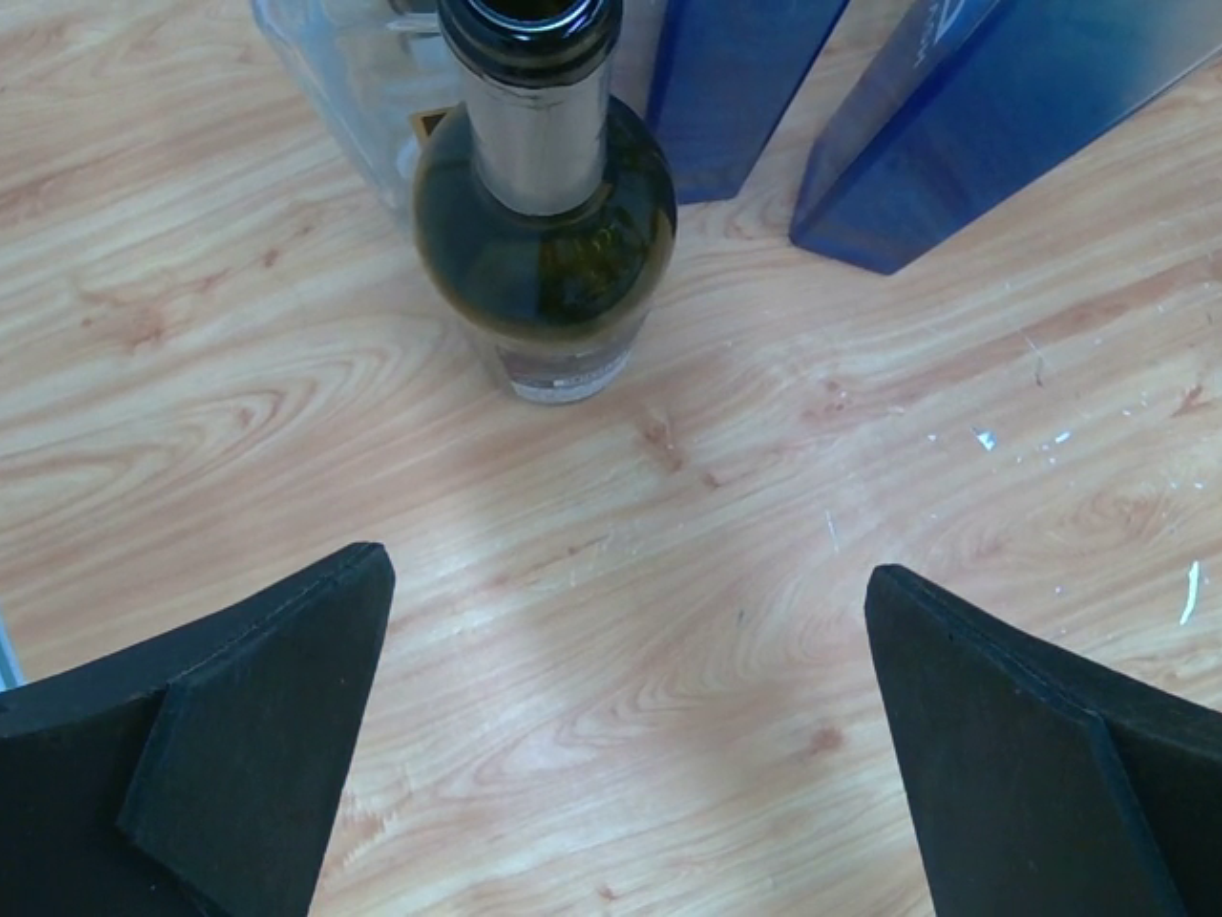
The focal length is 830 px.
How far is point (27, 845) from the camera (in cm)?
6.3
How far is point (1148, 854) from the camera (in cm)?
6.6
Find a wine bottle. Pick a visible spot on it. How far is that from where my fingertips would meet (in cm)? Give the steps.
Where the fingertips would meet: pixel (625, 570), depth ~ 14.9 cm
Wine bottle: pixel (545, 195), depth ~ 17.7 cm
Ahead = object depth - fingertip depth = 17.7 - 14.9 = 2.8 cm
Right of the fingertips ~ -1.7 cm
Down from the fingertips ~ -7.7 cm
Total distance = sqrt(ahead**2 + right**2 + down**2) = sqrt(2.8**2 + (-1.7)**2 + (-7.7)**2) = 8.4 cm
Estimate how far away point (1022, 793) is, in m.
0.09
